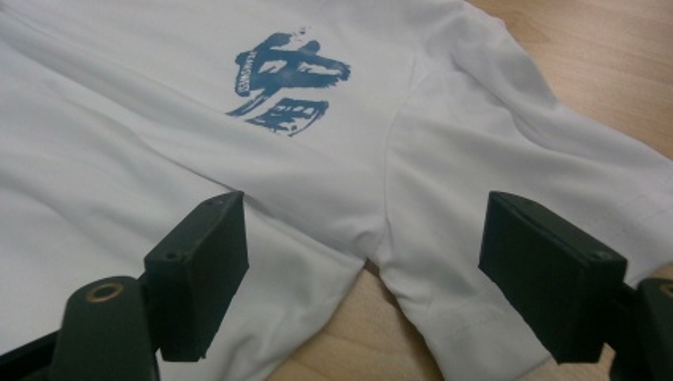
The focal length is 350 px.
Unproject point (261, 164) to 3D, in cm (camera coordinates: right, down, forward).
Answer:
(-2.9, -1.0, 13.5)

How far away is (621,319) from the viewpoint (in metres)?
0.062

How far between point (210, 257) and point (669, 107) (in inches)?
7.81

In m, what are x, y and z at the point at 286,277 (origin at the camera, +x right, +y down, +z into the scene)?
(-0.015, 0.027, 0.107)

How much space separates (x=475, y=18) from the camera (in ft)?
0.626

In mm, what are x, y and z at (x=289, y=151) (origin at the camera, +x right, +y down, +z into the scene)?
(-19, -16, 145)

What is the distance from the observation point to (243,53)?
18.7cm

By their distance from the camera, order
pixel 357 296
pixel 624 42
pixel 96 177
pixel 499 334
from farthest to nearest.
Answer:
pixel 624 42, pixel 96 177, pixel 357 296, pixel 499 334

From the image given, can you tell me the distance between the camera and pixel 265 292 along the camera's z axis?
0.352 feet

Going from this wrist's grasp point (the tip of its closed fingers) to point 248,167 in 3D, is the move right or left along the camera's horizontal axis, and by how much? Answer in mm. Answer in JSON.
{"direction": "left", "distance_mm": 43}

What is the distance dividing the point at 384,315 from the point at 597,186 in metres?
0.099

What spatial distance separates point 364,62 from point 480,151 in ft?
0.261

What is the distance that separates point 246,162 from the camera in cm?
13.6

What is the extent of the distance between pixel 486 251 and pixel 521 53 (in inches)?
4.71

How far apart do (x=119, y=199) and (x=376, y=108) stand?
11.9cm

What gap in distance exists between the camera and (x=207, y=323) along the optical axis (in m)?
0.071

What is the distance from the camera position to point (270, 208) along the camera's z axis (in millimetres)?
123

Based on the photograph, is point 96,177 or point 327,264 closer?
point 327,264

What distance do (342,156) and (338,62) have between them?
0.064m

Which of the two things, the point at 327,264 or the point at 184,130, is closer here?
the point at 327,264

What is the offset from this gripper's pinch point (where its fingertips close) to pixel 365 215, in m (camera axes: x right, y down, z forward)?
(0.001, 0.002, 0.002)

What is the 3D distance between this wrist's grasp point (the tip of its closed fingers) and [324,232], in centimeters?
1.5

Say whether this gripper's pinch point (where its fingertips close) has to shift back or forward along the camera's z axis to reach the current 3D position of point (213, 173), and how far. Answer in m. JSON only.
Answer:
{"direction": "forward", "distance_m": 0.022}

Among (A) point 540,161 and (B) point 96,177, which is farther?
(B) point 96,177

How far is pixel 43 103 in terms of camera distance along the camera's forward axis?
17.7 centimetres

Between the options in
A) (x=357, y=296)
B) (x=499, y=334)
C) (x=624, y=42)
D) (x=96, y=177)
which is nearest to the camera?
(x=499, y=334)

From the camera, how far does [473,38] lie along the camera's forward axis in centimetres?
17.5
